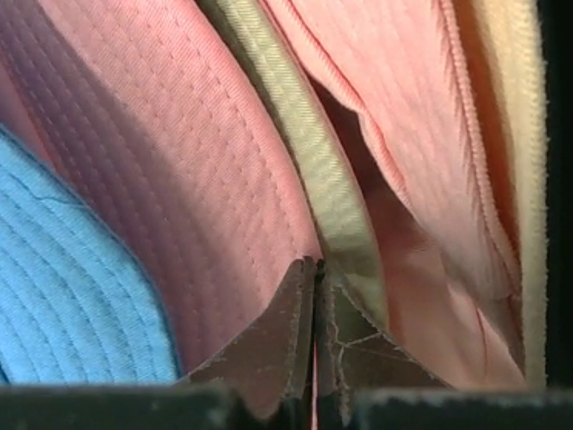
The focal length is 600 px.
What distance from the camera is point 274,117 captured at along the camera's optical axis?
0.14 meters

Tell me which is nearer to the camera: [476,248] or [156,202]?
[476,248]

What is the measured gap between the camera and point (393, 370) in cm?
8.2

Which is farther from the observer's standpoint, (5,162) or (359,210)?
(5,162)

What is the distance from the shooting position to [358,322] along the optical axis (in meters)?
0.10

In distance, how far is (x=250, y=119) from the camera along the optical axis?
0.14 metres

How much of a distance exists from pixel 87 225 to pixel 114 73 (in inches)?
1.68

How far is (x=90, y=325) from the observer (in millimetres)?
182

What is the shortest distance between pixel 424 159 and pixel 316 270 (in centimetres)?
3.5

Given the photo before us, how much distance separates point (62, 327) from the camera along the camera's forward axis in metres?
0.19

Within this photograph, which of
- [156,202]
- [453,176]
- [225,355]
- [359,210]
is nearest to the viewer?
[225,355]

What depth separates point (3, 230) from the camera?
0.595 ft

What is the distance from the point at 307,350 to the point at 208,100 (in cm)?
7.5

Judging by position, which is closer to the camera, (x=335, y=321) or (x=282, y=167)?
(x=335, y=321)

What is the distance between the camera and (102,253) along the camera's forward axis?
0.562 feet

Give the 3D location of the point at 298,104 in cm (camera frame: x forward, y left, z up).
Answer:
(13.6, -0.3, 2.5)

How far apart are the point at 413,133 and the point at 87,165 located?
0.334ft

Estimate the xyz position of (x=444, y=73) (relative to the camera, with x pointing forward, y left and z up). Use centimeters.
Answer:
(10.7, -2.9, 2.6)

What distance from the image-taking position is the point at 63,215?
0.570 ft

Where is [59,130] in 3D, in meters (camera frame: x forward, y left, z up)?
(0.179, 0.066, 0.025)

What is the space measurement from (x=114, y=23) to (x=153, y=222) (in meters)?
0.05

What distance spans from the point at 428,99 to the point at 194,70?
6.1 centimetres

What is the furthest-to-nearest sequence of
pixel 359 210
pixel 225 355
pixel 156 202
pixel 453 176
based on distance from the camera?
1. pixel 156 202
2. pixel 359 210
3. pixel 453 176
4. pixel 225 355
